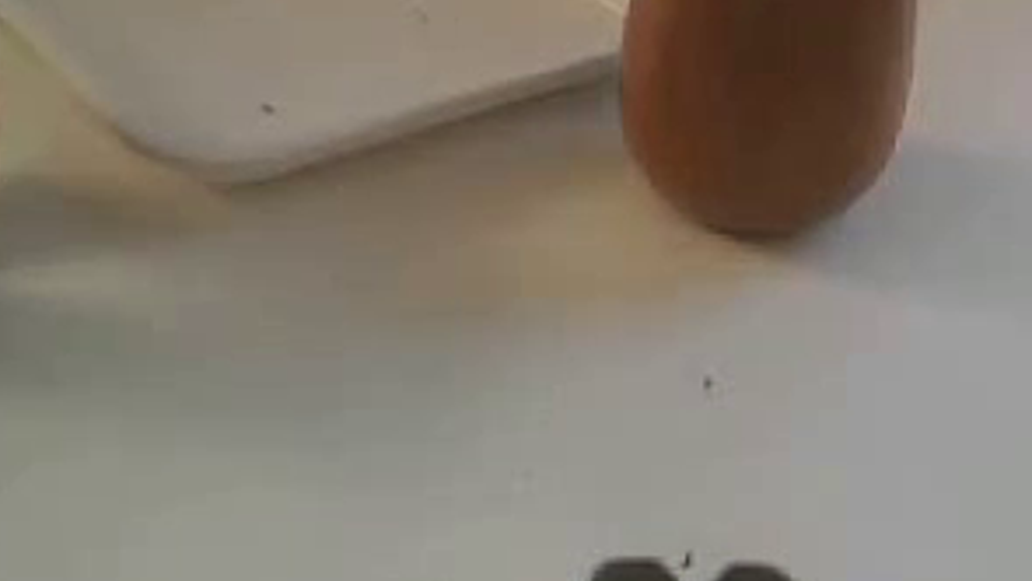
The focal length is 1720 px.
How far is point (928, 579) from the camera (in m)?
0.351
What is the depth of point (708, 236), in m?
0.445
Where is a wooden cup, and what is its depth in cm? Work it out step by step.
Location: (764, 47)
Opposite edges: (626, 42), (911, 68)
Apparent span = √((911 − 626)² + (68 − 42)²) = 286 px
Actual span ≈ 7.1 cm
Distance from the camera = focal length × actual span ÷ apparent span = 1720 × 7.1 ÷ 286 = 42.7 cm
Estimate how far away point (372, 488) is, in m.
0.356
